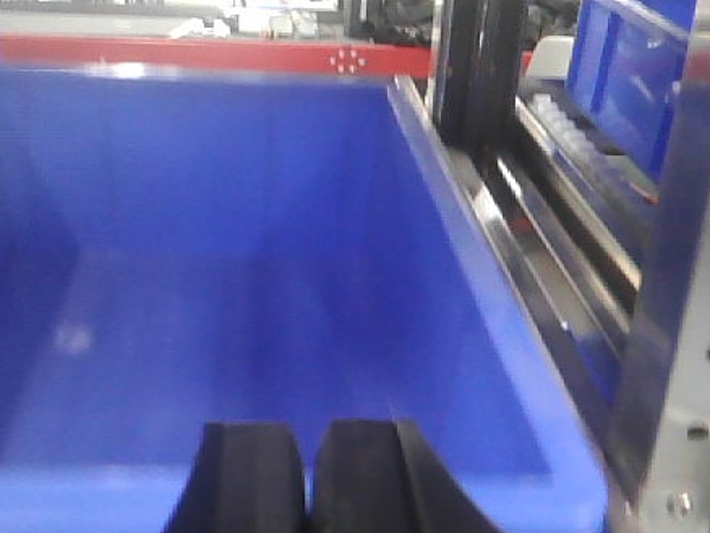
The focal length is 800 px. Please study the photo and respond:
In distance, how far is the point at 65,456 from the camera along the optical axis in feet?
1.620

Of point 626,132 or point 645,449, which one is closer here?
point 645,449

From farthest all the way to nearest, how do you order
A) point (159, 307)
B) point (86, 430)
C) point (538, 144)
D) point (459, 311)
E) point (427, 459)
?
point (538, 144) → point (159, 307) → point (86, 430) → point (459, 311) → point (427, 459)

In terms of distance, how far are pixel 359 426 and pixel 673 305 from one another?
0.368 meters

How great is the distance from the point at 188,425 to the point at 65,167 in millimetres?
269

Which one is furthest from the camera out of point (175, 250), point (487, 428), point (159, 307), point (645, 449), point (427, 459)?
point (175, 250)

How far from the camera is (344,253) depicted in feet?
2.400

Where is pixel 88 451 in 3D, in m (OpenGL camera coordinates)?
(-0.167, -0.116, -0.499)

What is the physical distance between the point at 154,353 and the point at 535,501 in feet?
1.239

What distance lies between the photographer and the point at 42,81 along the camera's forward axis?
63.3 cm

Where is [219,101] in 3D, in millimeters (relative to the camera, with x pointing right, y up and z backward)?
(-112, 137, -658)

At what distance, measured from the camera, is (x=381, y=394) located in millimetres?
569

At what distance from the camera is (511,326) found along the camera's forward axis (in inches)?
14.36

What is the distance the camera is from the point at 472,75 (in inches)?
40.90

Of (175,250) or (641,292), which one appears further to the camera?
(175,250)

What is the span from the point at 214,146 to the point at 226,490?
1.977 ft

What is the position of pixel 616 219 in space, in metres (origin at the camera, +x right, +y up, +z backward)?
(0.259, 0.047, -0.819)

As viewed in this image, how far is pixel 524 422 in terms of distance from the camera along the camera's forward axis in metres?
0.315

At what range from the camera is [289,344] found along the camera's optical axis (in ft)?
2.016

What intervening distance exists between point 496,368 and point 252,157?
1.277 ft

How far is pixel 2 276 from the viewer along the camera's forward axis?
2.125 ft

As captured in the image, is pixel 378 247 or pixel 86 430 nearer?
pixel 86 430
